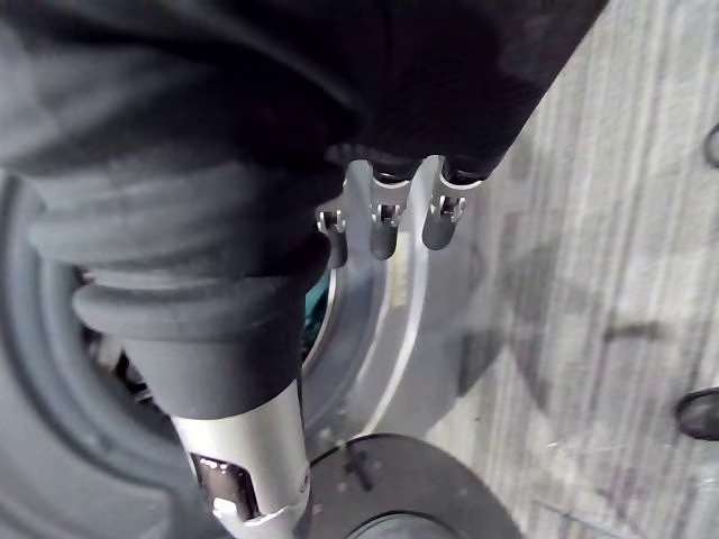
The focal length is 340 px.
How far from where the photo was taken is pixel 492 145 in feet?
0.311

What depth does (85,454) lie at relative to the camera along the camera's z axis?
201 millimetres

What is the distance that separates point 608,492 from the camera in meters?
0.545

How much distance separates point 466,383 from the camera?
0.662 meters

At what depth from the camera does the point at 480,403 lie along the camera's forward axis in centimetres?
65.3

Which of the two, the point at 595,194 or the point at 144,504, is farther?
the point at 595,194

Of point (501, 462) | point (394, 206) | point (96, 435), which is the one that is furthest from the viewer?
point (501, 462)

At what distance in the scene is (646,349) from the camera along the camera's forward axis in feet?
1.597

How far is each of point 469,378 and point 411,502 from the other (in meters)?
0.380

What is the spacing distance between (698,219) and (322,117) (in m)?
0.591

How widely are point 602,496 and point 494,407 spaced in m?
0.206

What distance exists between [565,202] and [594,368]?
264 mm

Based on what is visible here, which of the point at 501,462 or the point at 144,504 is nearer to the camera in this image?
the point at 144,504

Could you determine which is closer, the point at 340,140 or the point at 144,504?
the point at 340,140

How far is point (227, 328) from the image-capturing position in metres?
0.054

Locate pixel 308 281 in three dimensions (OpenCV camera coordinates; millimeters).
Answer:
(-7, 0, 62)

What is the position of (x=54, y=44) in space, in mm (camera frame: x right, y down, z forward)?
(-31, -25, 35)

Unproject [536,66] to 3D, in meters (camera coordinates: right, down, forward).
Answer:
(0.039, -0.045, 0.070)

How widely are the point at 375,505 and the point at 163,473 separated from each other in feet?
0.599

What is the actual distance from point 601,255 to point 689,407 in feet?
0.796

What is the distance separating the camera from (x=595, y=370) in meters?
0.529

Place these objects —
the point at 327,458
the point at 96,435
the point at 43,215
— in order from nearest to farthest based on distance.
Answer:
the point at 43,215
the point at 96,435
the point at 327,458

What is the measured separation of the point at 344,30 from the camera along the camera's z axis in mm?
49
